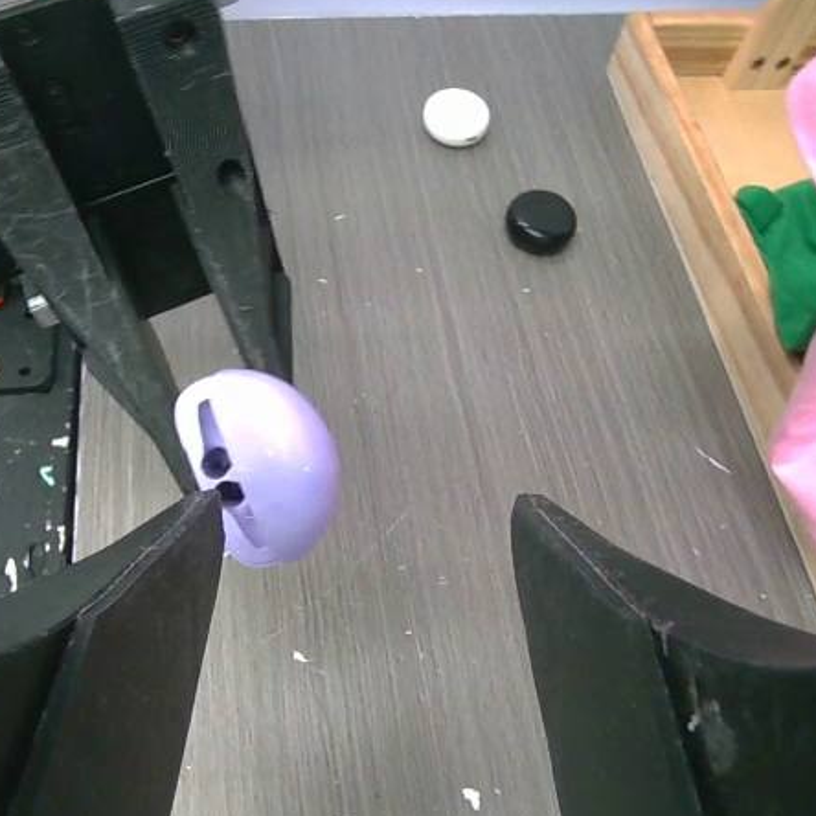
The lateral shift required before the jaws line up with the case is 2.5 cm to the left.
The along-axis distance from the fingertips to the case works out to 1.8 cm.
